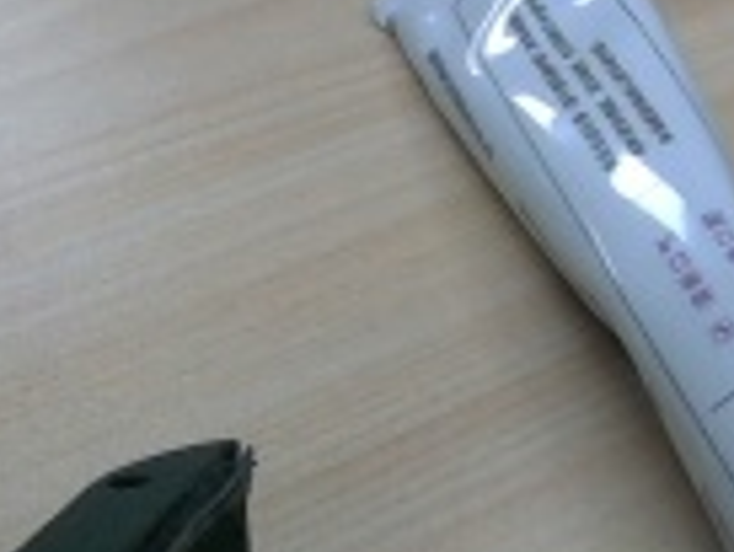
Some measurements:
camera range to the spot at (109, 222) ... 196 mm
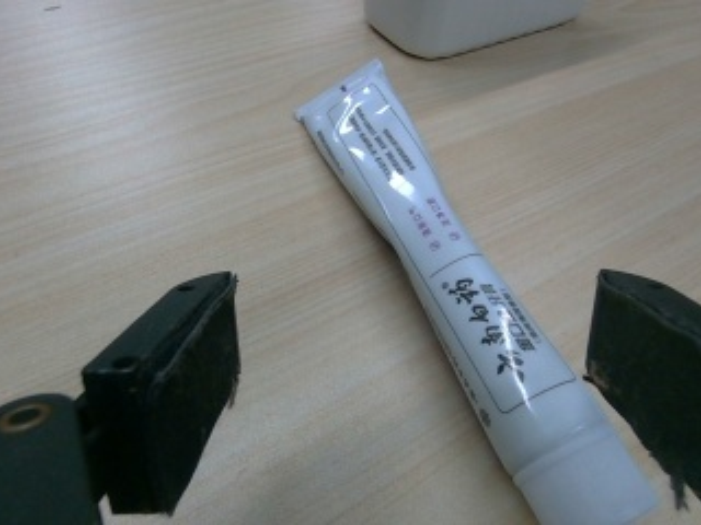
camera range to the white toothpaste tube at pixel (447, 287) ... 136 mm
